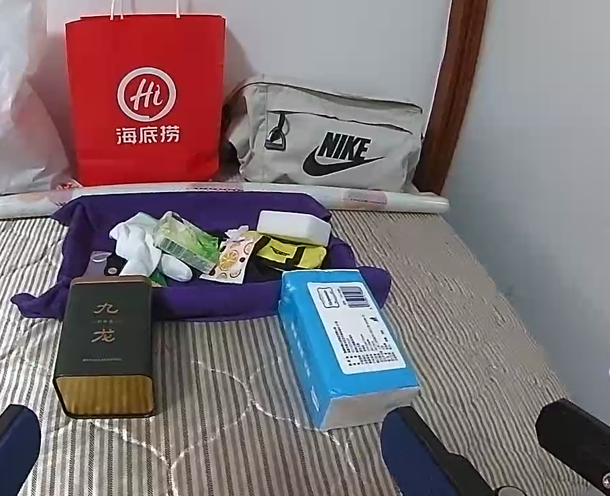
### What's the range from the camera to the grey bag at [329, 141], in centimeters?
I'd estimate 65.6 centimeters.

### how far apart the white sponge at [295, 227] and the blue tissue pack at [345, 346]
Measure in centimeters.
About 18.8 centimeters, straight-line.

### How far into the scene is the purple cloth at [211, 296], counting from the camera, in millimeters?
Looks like 410 millimeters.

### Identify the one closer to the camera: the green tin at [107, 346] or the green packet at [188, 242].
Going with the green tin.

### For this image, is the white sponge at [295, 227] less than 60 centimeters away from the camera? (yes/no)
Yes

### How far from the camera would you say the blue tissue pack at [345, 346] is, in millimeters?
Around 355 millimeters.

